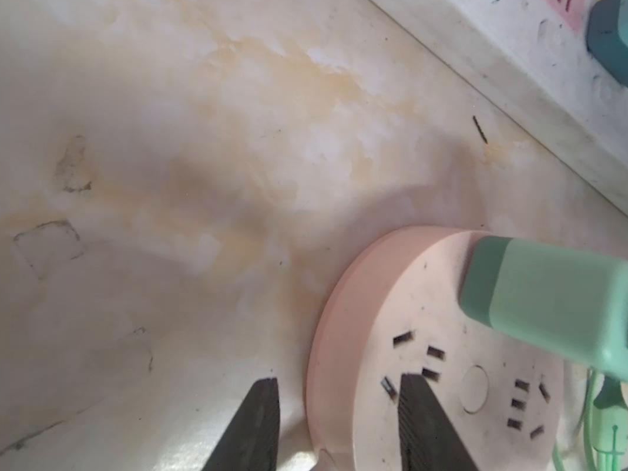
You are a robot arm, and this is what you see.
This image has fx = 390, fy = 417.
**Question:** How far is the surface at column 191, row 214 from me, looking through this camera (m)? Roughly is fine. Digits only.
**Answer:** 0.12

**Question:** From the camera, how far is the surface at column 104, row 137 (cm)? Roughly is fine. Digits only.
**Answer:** 11

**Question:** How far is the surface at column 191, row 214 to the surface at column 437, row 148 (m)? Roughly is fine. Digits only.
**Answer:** 0.10

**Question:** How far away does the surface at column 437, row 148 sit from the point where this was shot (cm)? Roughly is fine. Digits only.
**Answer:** 16

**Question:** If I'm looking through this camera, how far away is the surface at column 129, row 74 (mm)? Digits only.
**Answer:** 108

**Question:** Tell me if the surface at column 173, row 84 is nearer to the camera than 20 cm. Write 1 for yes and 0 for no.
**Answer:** 1

